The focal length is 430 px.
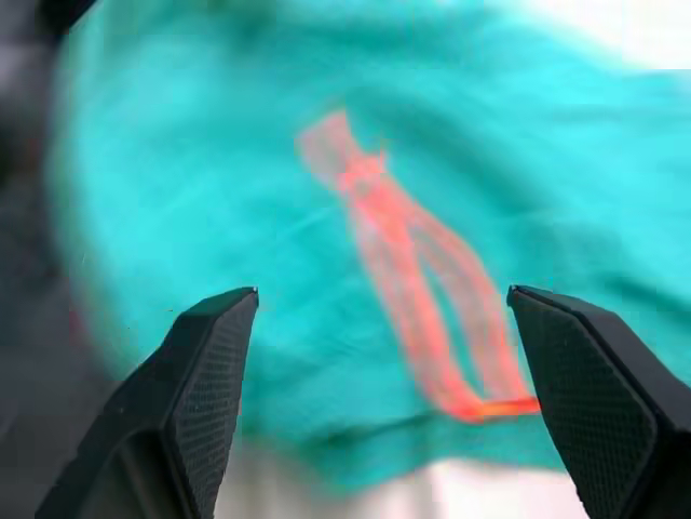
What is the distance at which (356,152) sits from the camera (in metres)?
0.226

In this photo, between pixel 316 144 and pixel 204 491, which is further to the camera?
pixel 316 144

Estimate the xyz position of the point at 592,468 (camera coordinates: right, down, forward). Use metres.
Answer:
(0.042, 0.035, 0.072)

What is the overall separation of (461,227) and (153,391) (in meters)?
0.181

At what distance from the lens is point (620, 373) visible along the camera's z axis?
0.065 meters

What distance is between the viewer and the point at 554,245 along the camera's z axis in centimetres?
21.7

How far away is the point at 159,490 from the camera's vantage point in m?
0.061

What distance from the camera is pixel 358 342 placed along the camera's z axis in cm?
16.9

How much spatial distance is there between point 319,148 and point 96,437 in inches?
7.29

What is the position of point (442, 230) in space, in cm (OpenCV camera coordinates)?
(5.0, -1.5, 21.3)

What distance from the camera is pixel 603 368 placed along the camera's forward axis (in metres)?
0.068

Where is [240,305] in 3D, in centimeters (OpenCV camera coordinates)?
(-2.1, 1.0, 9.0)

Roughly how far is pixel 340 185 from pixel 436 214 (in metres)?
0.051

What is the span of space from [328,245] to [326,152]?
5.8cm

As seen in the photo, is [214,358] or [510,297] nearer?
[214,358]

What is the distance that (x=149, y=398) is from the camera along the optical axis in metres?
0.062

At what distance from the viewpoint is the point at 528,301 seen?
0.097 m

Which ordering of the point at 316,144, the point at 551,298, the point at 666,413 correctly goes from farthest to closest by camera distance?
the point at 316,144 → the point at 551,298 → the point at 666,413

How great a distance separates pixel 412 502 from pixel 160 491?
11.9 cm

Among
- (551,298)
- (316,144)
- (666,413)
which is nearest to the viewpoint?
(666,413)

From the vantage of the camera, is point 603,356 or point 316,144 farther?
point 316,144

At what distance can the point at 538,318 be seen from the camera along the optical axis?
3.60 inches

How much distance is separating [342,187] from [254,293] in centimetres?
12.0
